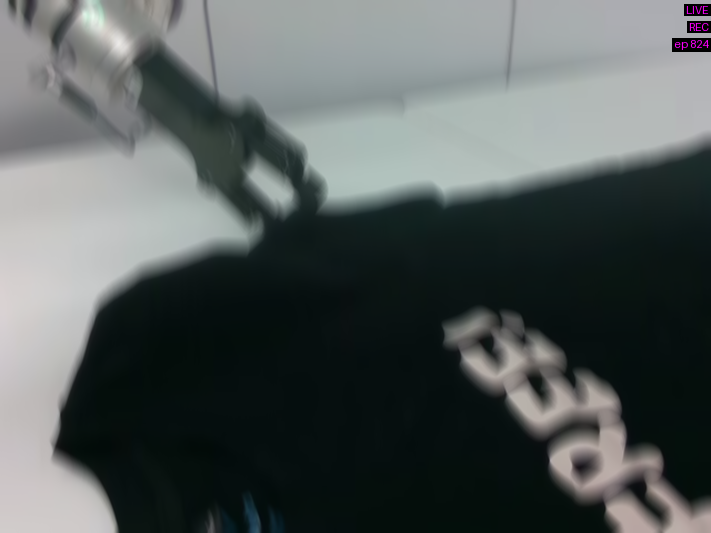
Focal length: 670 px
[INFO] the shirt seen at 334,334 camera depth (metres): 0.399
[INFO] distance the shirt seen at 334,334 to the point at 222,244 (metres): 0.161
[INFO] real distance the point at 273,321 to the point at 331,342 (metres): 0.042
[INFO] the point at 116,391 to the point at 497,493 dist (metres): 0.198
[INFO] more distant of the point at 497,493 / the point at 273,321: point at 273,321
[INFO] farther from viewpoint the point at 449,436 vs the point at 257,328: point at 257,328
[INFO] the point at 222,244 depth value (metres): 0.519
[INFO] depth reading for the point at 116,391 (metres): 0.352
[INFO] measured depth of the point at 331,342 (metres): 0.392
